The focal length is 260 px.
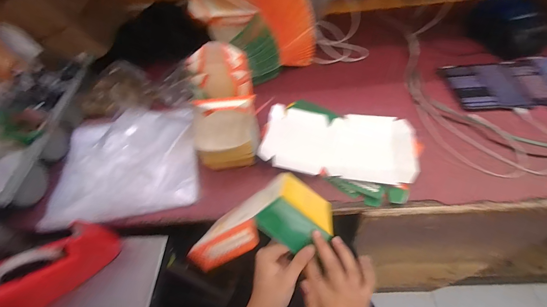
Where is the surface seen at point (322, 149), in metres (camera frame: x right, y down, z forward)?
(0.111, -0.010, 0.583)

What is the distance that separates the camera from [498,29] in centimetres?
94.2

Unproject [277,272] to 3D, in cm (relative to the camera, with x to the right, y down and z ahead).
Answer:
(0.5, 15.2, 32.8)

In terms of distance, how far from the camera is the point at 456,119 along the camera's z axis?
59.7 cm

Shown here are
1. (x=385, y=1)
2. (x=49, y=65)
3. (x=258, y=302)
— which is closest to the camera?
(x=258, y=302)

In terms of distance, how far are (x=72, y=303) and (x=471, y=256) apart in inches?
38.62

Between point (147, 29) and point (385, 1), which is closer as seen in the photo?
point (147, 29)

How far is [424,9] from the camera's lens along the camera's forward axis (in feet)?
2.574

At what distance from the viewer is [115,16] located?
35.99 inches

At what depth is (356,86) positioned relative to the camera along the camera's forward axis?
744 millimetres

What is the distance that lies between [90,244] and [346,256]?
0.476 metres

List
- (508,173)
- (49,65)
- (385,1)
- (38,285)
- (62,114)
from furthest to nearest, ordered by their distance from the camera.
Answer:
1. (385,1)
2. (49,65)
3. (62,114)
4. (508,173)
5. (38,285)

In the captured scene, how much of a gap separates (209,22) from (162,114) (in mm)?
260

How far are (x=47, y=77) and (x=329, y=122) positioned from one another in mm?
717

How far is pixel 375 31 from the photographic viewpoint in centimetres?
81.9

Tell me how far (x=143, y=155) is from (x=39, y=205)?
0.242m

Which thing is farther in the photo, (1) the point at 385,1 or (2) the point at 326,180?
(1) the point at 385,1

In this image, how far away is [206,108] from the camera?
0.437 metres

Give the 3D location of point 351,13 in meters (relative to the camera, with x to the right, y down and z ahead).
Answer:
(0.244, -0.434, 0.802)

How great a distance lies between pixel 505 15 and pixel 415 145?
801 mm

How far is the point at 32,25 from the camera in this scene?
670 mm

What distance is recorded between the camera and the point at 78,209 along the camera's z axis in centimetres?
53.0

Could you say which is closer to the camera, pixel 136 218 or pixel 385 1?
pixel 136 218
